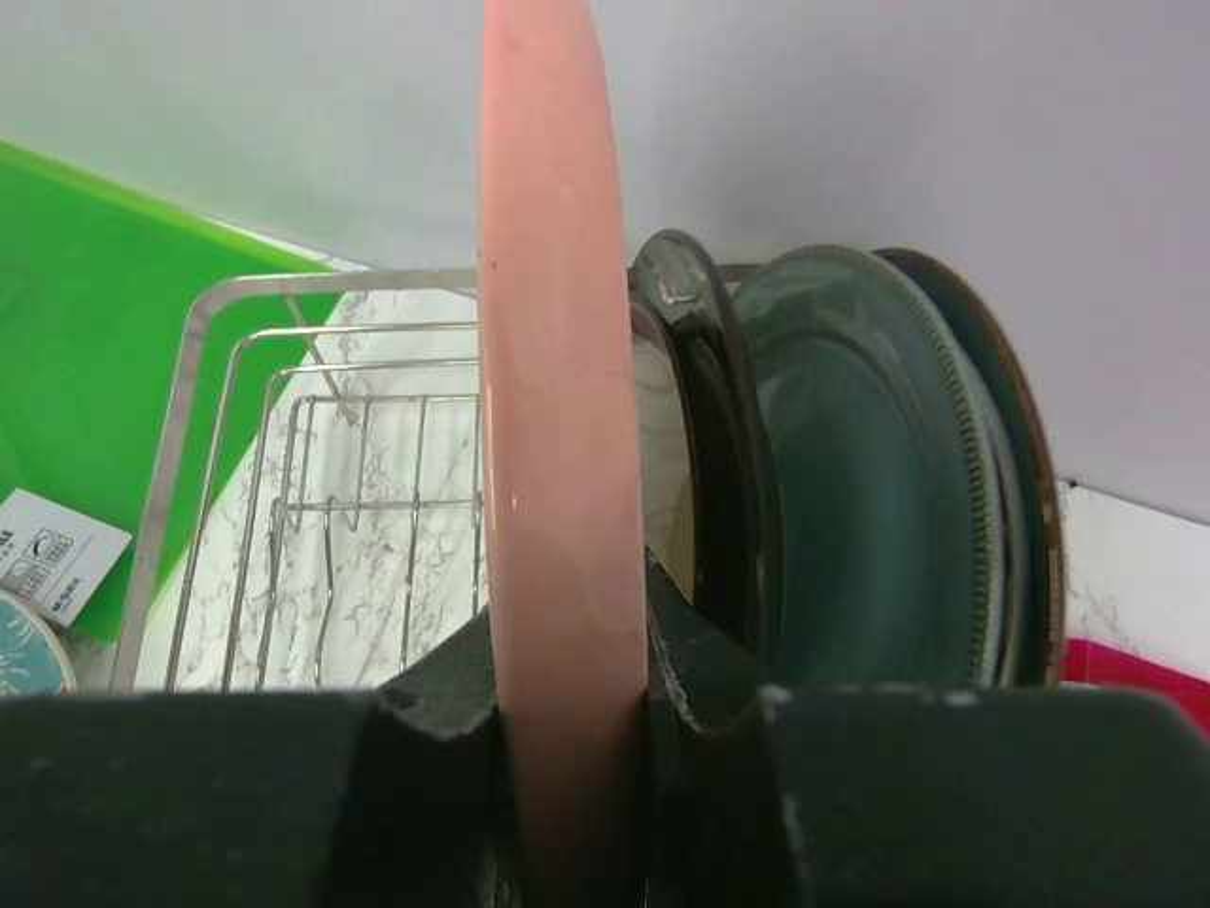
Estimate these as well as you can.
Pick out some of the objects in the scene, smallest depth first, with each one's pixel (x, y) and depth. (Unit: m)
1. teal plate: [1001, 611]; 0.170 m
2. black plate: [738, 532]; 0.173 m
3. teal plate: [970, 320]; 0.193 m
4. teal plate: [883, 468]; 0.198 m
5. red cloth: [1099, 664]; 0.369 m
6. white paper card: [53, 557]; 0.377 m
7. metal dish rack: [346, 543]; 0.397 m
8. green board: [99, 280]; 0.452 m

